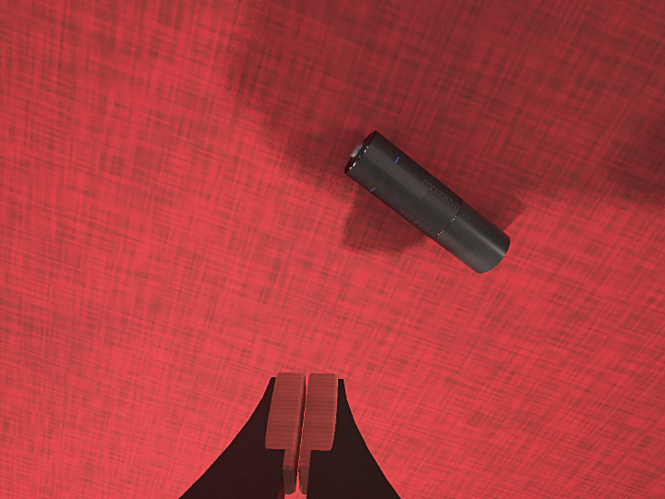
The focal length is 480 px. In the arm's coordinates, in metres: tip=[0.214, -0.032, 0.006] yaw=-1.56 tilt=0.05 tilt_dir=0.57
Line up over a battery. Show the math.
Battery: at (427, 203)
Where the gripper would land: (320, 303)
Error right in the image ≈ 0.030 m
Error up in the image ≈ 0.043 m
Image right, in the arm's axes = (cos(yaw), sin(yaw)) = (cos(-1.56), sin(-1.56)) = (0.011, -1.000)
Image up, in the arm's axes = (-sin(yaw), cos(yaw)) = (1.000, 0.011)
Move = error right · image right + error up · image up = 0.030 · (0.011, -1.000) + 0.043 · (1.000, 0.011) = (0.043, -0.030) m
Goal = tip + move = (0.214, -0.032) + (0.043, -0.030) = (0.257, -0.062) m
Distance to move = √(0.043² + (-0.030)²) = 0.052 m
Lined up before the move (within 0.02 m)? 0.052 ≥ 0.02, so no
